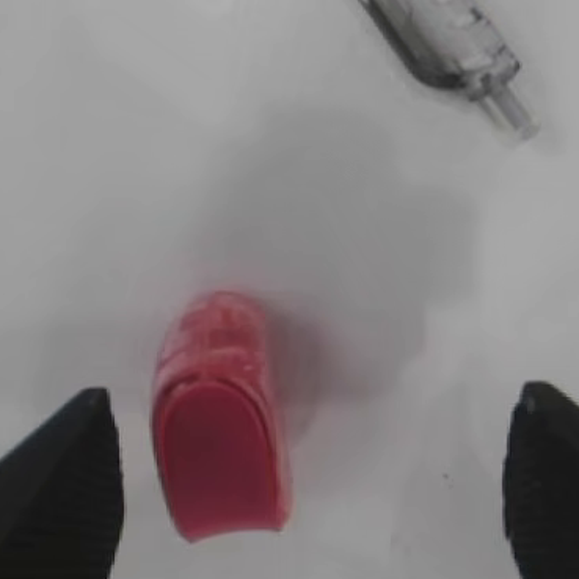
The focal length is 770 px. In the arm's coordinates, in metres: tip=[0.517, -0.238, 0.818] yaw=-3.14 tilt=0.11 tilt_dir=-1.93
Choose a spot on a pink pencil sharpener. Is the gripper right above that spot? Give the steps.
Pink pencil sharpener: pixel (222, 418)
Going straight down, the gripper lands at: (301, 326)
Offset right in the picture: about -0.013 m
Offset up in the picture: about 0.001 m
Picture right, in the arm's axes = (cos(yaw), sin(yaw)) = (cos(-3.14), sin(-3.14)) = (-1.000, -0.002)
Picture up, in the arm's axes = (-sin(yaw), cos(yaw)) = (0.002, -1.000)
Move = offset right * picture right + offset up * picture up = -0.013 * (-1.000, -0.002) + 0.001 * (0.002, -1.000) = (0.013, -0.001) m
New position = tip + move = (0.517, -0.238) + (0.013, -0.001) = (0.530, -0.239) m
Length of the move = sqrt(0.013^2 + (-0.001)^2) = 0.013 m
Lined up (within 0.02 m)? 0.013 < 0.02, so yes
